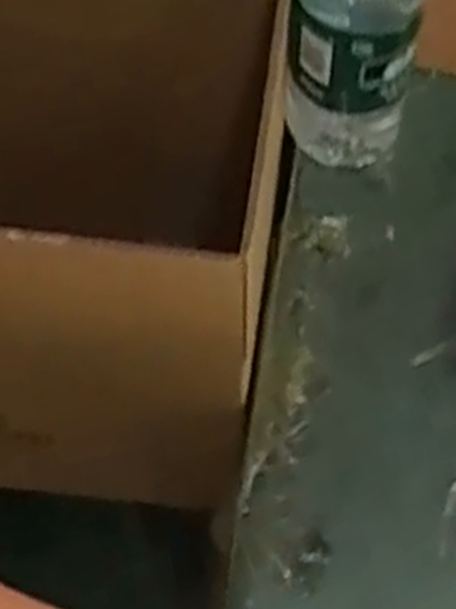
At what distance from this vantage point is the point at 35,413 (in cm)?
87.6

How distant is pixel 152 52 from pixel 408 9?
0.316 metres

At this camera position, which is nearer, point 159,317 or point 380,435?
point 159,317

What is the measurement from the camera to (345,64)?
2.579 ft

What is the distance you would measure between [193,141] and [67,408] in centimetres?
38.2

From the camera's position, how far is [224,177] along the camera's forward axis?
46.24 inches

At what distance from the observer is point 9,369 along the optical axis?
0.806 m

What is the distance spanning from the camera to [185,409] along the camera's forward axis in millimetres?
810

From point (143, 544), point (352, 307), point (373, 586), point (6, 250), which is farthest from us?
point (143, 544)

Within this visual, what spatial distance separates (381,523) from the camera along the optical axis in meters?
0.778

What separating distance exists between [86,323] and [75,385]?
0.345 feet

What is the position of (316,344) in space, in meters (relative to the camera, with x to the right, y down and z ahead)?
(0.069, 0.031, 0.843)

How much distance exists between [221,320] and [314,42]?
0.221 m

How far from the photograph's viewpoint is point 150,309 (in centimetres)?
69.0

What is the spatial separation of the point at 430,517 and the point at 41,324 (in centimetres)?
30.8

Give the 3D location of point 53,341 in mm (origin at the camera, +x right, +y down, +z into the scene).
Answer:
(-118, 25, 749)

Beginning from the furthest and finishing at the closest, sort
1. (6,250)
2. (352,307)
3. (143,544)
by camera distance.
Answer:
(143,544) > (352,307) > (6,250)

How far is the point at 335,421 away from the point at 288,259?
0.140m

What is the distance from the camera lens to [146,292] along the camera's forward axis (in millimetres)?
672

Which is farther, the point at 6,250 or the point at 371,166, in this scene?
the point at 371,166

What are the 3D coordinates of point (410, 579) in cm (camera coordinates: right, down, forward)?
(13.1, 19.7, 76.7)

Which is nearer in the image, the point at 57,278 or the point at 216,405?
the point at 57,278

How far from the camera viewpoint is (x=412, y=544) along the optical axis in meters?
0.770
